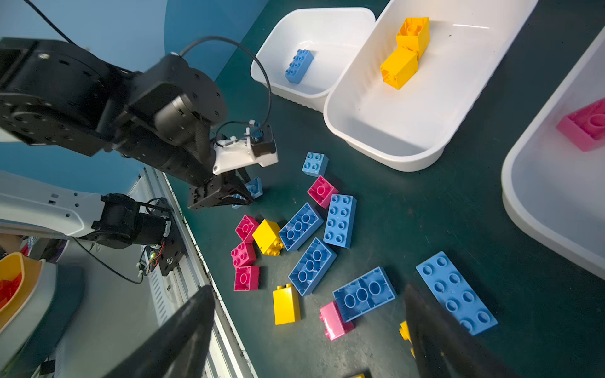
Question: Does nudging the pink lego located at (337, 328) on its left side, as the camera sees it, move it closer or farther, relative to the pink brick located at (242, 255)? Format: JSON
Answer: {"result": "farther"}

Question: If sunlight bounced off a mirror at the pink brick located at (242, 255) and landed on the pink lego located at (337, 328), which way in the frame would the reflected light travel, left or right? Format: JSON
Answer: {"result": "right"}

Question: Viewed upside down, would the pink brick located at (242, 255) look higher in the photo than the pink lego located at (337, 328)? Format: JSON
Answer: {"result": "no"}

